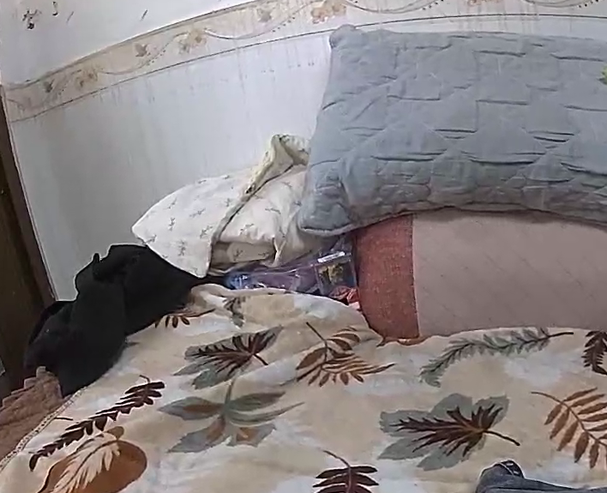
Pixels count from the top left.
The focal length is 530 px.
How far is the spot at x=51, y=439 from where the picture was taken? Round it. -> 0.60 m
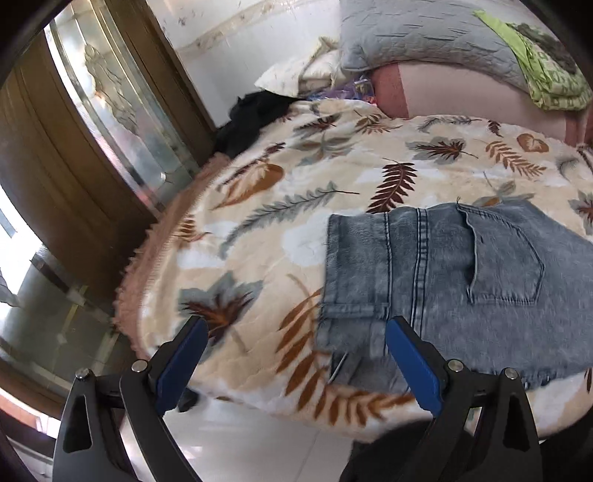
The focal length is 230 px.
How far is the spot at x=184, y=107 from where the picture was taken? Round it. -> 0.87 m
